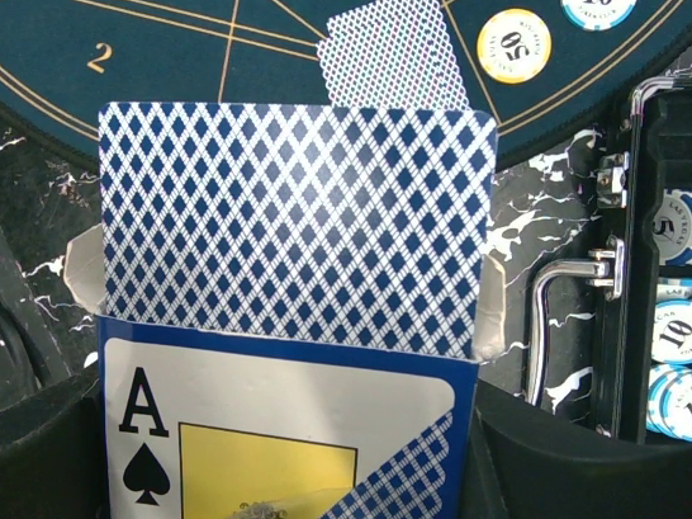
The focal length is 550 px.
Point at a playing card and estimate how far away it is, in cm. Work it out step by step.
Position in the image: (285, 442)
Endpoints: (106, 442), (458, 484)
Apparent span = √((458 - 106)² + (484 - 442)²) = 354 px
Physical span ≈ 6.0 cm
Depth = focal length · physical span / apparent span = 550 · 6.0 / 354 = 9.3 cm
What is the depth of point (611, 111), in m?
0.306
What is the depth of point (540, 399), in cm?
32.3
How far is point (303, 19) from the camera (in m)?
0.313
